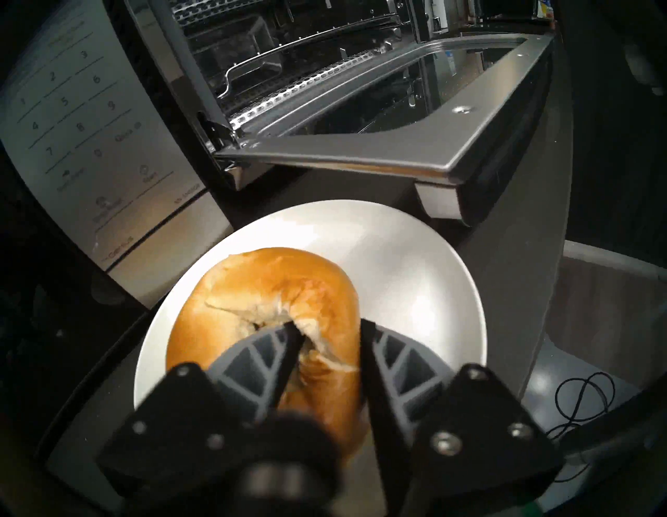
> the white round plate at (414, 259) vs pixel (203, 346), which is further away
The white round plate at (414, 259).
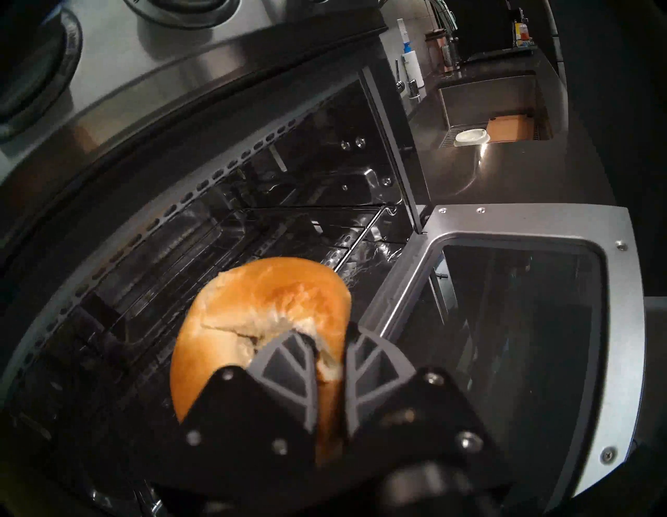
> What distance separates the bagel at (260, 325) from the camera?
~10.1cm.
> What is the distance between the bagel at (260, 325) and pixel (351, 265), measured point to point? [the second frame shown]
~18.9cm.
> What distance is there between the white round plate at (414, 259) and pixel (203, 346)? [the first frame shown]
~11.4cm.
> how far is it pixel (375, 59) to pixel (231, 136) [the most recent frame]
~14.5cm.
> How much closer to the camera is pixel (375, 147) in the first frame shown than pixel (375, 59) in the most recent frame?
8.4cm.
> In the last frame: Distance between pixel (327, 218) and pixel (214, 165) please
~21.4cm.
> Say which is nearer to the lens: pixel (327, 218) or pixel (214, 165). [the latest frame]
Pixel (214, 165).
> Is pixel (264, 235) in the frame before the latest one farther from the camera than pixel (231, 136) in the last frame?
Yes.
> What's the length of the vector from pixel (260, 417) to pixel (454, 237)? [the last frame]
~23.1cm.
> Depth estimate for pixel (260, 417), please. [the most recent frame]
~6.3cm.
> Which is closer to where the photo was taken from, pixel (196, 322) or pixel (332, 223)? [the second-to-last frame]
Pixel (196, 322).
